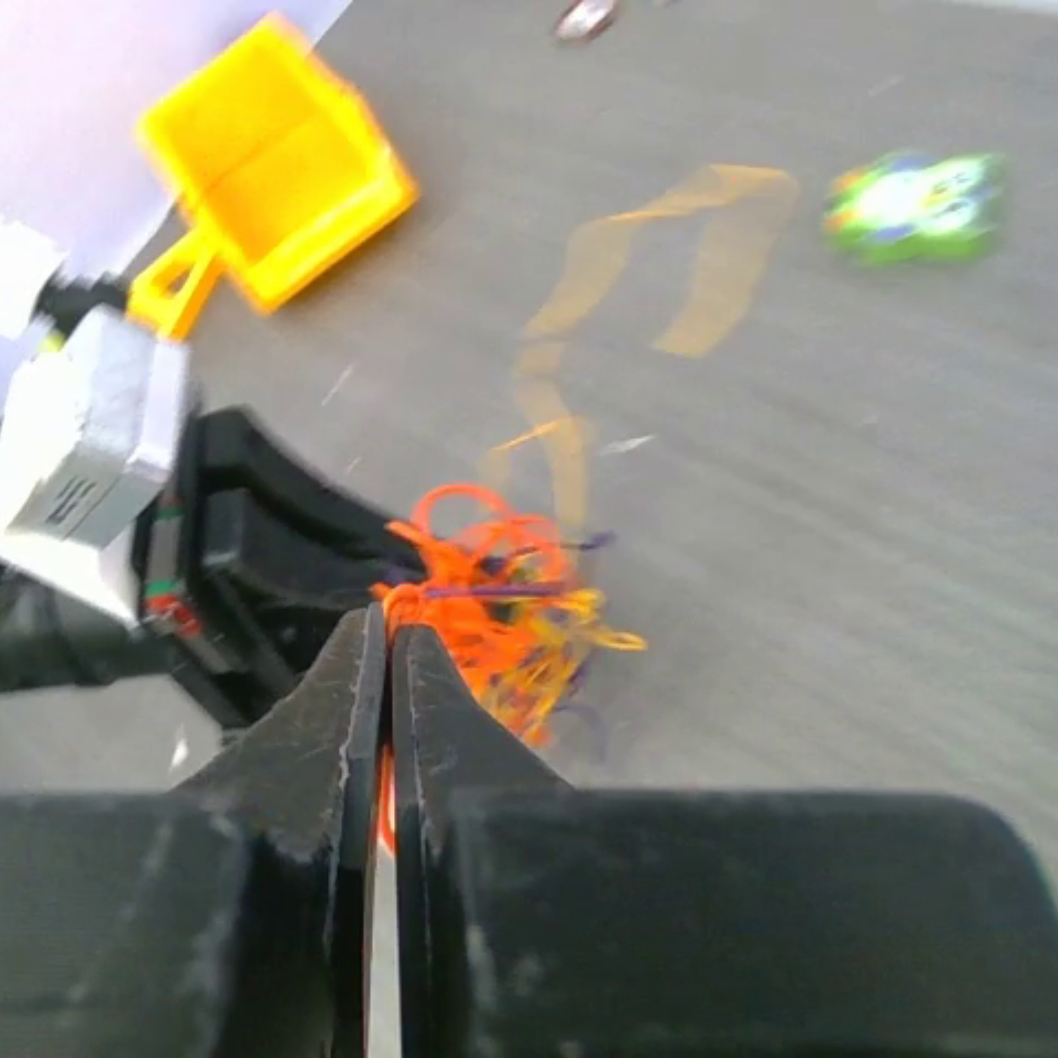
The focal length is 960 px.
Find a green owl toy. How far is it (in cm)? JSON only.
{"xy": [911, 203], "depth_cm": 46.6}
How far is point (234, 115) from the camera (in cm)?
67.7
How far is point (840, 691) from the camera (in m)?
0.406
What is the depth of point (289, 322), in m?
0.629
